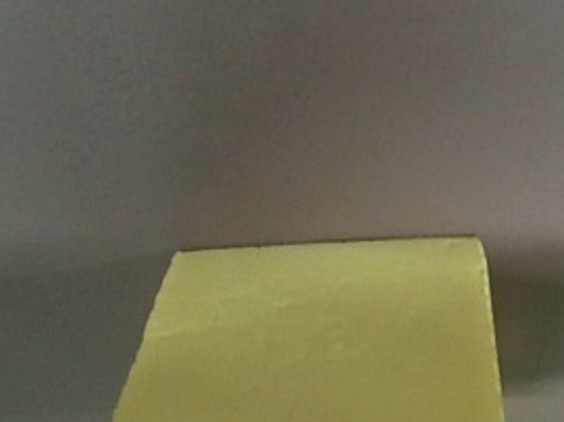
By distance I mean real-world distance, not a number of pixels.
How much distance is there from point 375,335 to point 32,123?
72 mm

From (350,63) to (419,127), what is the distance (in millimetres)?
17

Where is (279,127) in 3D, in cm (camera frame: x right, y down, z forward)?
(0.0, -1.5, 14.4)

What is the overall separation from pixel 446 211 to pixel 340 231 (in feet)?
0.069

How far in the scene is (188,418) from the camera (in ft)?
0.424

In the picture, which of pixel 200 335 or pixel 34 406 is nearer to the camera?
pixel 200 335

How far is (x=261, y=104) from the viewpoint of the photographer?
0.142m

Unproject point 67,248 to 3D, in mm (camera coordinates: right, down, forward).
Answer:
(-42, 7, 169)

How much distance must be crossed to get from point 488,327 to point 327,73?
0.051 meters

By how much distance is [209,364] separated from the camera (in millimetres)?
138

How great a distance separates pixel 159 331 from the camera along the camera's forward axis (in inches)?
5.78

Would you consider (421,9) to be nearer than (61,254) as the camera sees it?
Yes

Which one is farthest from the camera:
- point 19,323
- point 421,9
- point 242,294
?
point 19,323

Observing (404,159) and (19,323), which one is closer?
(404,159)

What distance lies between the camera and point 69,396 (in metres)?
0.196

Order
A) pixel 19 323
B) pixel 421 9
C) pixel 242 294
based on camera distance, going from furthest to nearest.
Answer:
pixel 19 323 → pixel 242 294 → pixel 421 9

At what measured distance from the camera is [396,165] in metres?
0.145

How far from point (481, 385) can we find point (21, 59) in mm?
94

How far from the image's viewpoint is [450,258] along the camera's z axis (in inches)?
5.83

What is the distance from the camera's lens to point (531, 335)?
166 millimetres

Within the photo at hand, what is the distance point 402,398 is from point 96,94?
0.074 metres

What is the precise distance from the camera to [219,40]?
135 mm

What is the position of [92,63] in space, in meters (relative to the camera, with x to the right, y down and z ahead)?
(-0.032, -0.026, 0.142)
